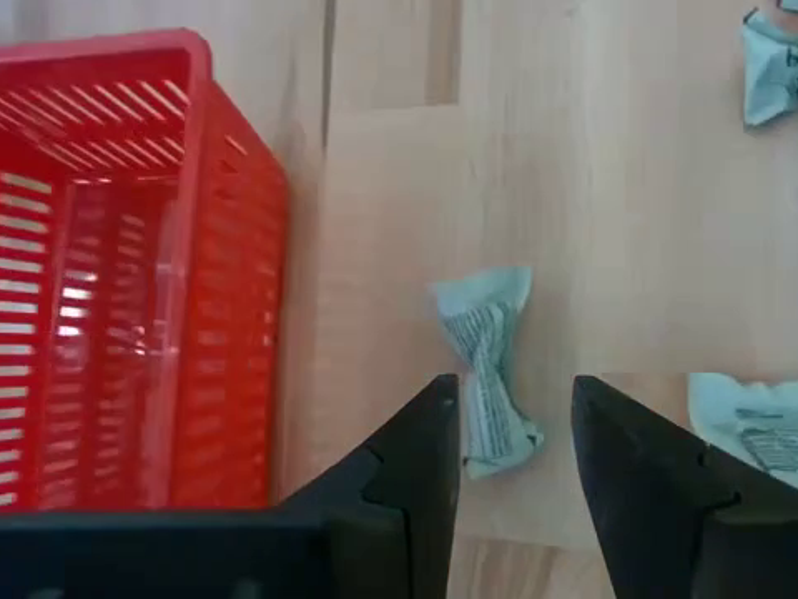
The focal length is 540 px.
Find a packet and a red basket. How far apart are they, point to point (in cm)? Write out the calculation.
Packet: at (481, 300), depth ≈ 14.7 cm
Red basket: at (110, 180), depth ≈ 18.5 cm
Offset across the image ≈ 13.4 cm
Depth offset = 18.5 - 14.7 = 3.8 cm
Total distance = √(offset across the image² + depth offset²) = √(13.4² + 3.8²) = 13.9 cm
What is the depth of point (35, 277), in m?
0.181
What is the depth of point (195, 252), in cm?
11.9
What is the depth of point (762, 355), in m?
0.140
